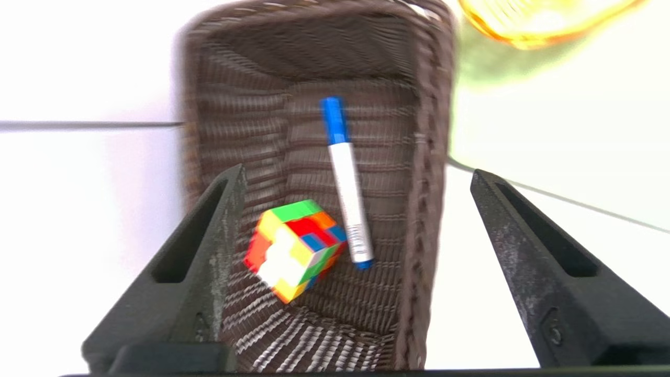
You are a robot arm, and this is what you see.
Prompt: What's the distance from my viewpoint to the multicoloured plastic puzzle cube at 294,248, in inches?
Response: 10.4 in.

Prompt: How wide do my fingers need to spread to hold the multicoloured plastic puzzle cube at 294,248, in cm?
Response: 8.3 cm.

